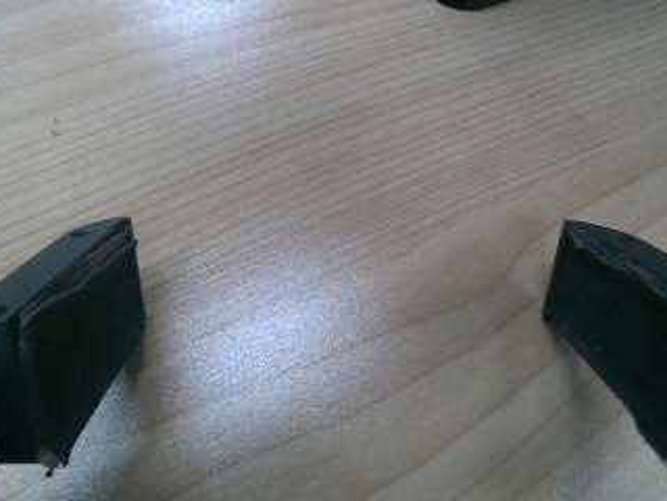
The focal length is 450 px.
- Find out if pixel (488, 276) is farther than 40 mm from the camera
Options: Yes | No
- Yes
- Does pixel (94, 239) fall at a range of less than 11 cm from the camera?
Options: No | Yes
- Yes
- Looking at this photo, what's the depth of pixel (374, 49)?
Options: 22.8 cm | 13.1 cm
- 13.1 cm
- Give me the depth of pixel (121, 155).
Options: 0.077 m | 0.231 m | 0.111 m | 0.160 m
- 0.111 m
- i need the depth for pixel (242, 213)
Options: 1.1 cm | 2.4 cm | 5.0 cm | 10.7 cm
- 10.7 cm
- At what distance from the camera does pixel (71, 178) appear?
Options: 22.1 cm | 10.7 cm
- 10.7 cm
